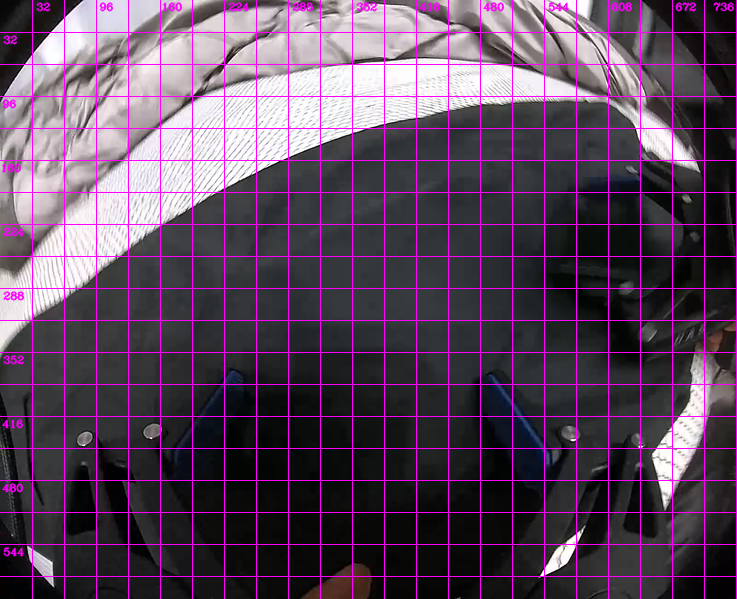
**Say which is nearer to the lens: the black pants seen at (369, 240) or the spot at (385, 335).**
The spot at (385, 335)

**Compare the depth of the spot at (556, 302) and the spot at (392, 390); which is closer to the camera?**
The spot at (392, 390)

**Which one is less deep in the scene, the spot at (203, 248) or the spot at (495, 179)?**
The spot at (203, 248)

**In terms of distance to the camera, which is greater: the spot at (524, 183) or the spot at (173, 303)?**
The spot at (524, 183)

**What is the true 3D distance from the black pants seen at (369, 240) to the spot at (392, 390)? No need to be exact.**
Roughly 0.09 m

